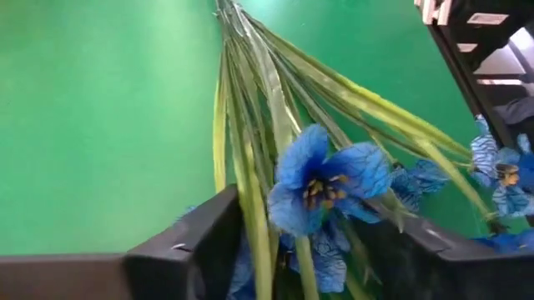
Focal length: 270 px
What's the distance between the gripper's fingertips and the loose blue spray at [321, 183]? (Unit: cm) The gap is 3.0 cm.
